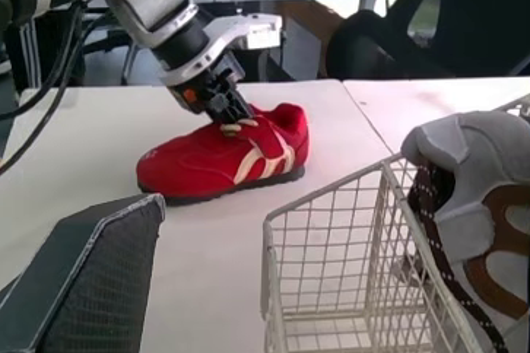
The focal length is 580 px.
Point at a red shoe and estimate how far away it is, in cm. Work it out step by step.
Position in the image: (262, 150)
Opposite edges: (138, 175), (307, 136)
Size in pixels = √((307 − 138)² + (175 − 136)²) = 173 px
Actual size ≈ 16.1 cm
Distance = focal length × actual size ÷ size in pixels = 580 × 16.1 ÷ 173 = 54.0 cm
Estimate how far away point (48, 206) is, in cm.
48.7
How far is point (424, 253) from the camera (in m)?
0.254
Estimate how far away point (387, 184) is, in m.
0.316
